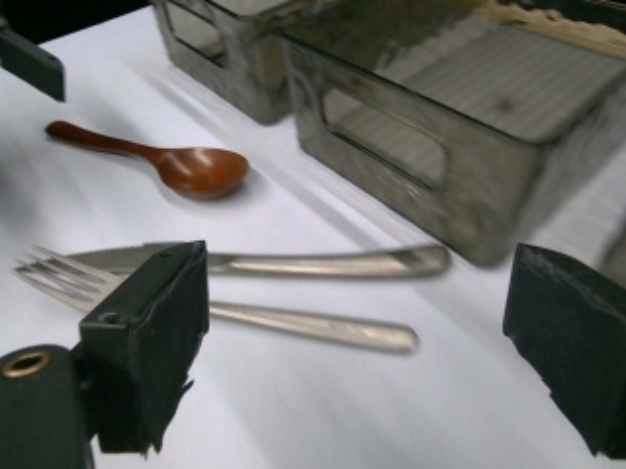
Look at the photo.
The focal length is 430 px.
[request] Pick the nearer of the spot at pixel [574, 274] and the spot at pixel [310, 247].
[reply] The spot at pixel [574, 274].
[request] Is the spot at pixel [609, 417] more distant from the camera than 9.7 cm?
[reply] No.
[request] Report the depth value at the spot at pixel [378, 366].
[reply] 17.9 cm.
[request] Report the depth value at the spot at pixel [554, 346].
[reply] 8.1 cm.
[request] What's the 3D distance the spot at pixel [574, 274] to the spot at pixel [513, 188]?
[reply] 9.6 cm.
